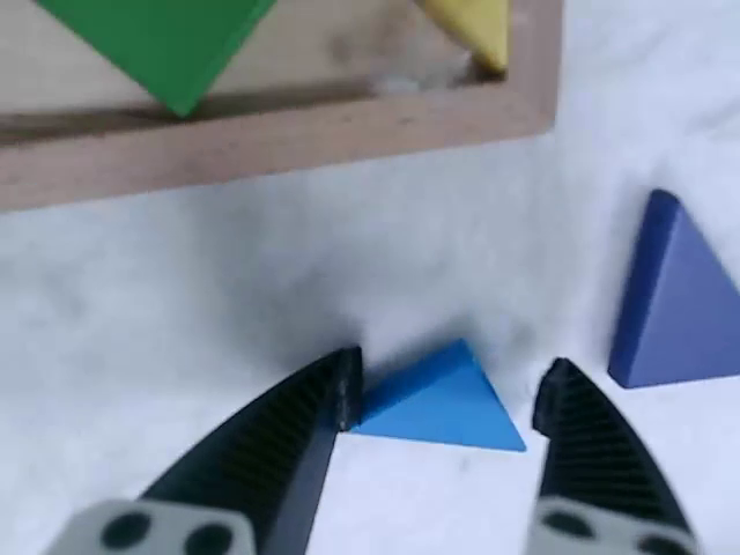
the camera and the light blue triangle at (438, 400) less than 200mm apart? True or false?

True.

the camera and the point at (376, 524) less than 200mm apart? True or false?

True.

the camera and the point at (679, 402) less than 400mm apart? True or false?

True.

the camera and the point at (209, 460) less than 60mm apart? True or false?

False.

the camera and the point at (371, 288) less than 200mm apart? True or false?

True.

the camera and the point at (335, 485) less than 60mm apart? True or false?

False.

Measure the point at (679, 402) to the light blue triangle at (438, 400), straight line. Reply in plain English.

roughly 81mm

